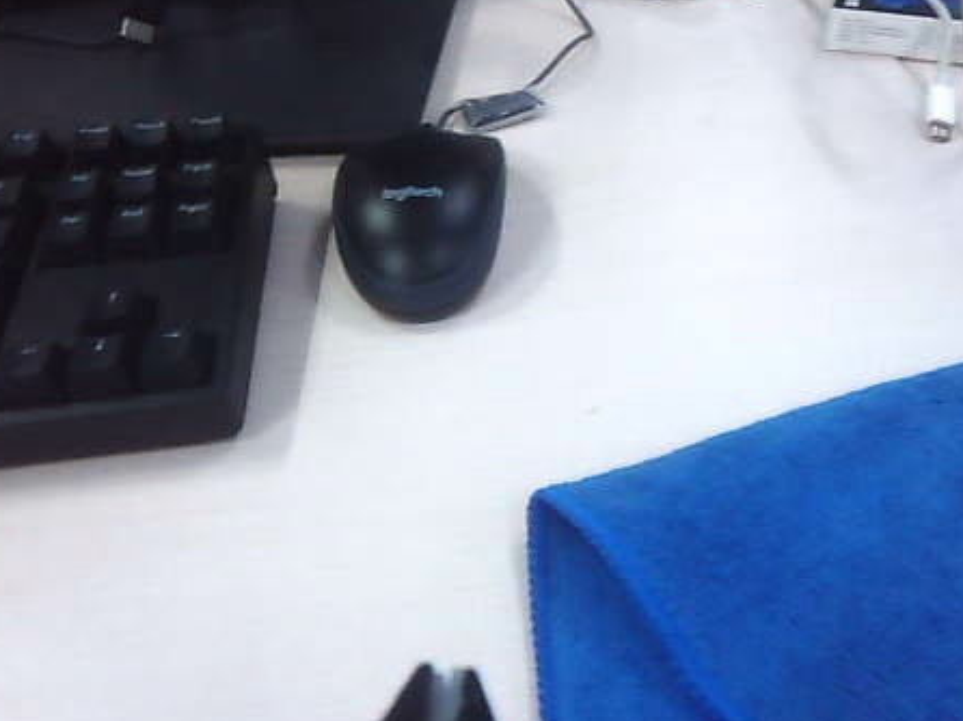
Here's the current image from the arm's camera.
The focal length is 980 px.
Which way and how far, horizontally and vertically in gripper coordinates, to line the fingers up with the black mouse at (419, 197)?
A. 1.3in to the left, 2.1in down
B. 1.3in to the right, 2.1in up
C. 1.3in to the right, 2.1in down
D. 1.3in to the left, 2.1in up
A. 1.3in to the left, 2.1in down

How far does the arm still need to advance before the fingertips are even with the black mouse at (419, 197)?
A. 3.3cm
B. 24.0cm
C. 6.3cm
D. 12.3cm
B. 24.0cm

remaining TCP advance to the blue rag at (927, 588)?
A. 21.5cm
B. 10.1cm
B. 10.1cm

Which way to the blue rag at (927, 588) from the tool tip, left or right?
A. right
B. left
A. right

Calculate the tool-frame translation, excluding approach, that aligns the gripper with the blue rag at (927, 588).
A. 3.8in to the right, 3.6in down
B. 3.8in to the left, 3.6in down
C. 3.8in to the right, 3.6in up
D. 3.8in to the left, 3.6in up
A. 3.8in to the right, 3.6in down

